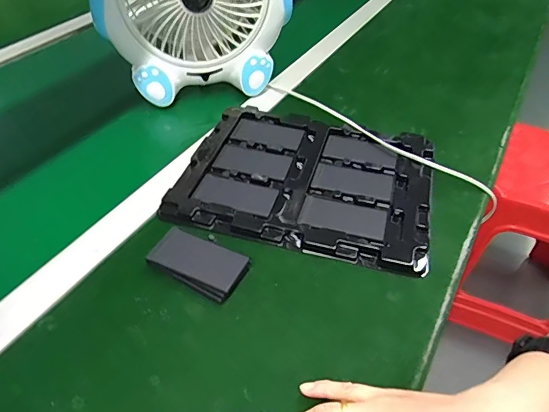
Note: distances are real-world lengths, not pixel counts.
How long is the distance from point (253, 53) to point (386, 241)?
34.0 cm

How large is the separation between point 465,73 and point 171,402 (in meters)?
0.704

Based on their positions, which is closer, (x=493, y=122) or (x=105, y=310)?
(x=105, y=310)

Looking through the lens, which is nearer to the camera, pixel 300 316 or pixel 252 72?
pixel 300 316

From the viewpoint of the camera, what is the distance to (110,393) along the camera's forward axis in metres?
0.321

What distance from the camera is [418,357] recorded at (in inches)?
13.41

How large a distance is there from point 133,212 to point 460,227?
34.7 centimetres

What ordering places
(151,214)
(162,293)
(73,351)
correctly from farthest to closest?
(151,214), (162,293), (73,351)

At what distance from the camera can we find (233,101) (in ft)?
2.154

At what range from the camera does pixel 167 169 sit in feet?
1.656

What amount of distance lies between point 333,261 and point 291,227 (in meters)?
0.057

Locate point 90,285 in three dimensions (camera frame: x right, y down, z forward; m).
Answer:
(-0.170, 0.073, 0.393)

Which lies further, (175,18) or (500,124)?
(500,124)

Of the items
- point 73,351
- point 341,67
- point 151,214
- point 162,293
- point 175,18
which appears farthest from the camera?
point 341,67

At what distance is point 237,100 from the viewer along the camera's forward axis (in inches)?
25.73

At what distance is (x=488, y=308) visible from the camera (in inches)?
42.16

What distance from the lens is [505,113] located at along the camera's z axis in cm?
68.1

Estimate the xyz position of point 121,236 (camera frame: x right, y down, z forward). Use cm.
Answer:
(-15.6, 3.1, 43.5)

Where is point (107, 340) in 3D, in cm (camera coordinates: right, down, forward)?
(-13.8, 11.1, 35.2)

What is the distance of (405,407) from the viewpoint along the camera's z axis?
0.907ft

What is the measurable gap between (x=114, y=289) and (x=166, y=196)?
0.116 meters

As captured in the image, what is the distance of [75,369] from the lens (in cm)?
33.4

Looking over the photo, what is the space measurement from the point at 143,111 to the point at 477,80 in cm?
55.8
